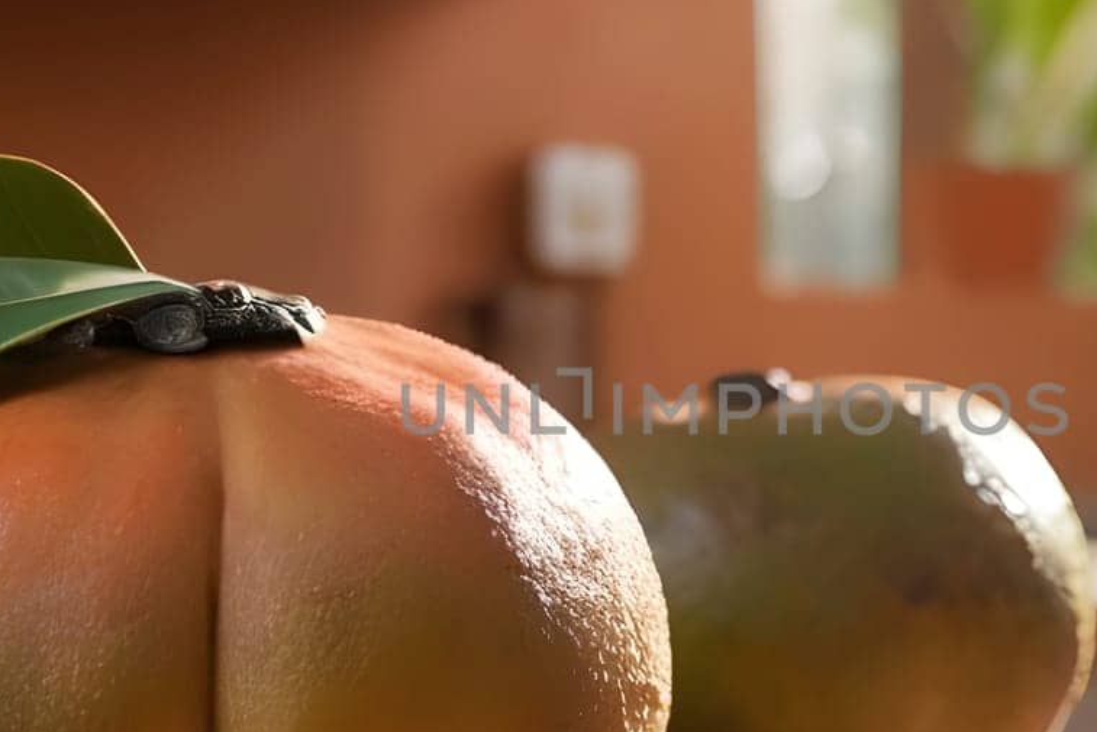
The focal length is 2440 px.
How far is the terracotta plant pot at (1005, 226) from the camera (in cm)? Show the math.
Edges: (921, 215), (1067, 215)
True size ~ 18.3 cm
Size in pixels = 1067 - 921 = 146 px
Distance from the camera = focal length * true size / size in pixels = 2440 * 18.3 / 146 = 305.8 cm
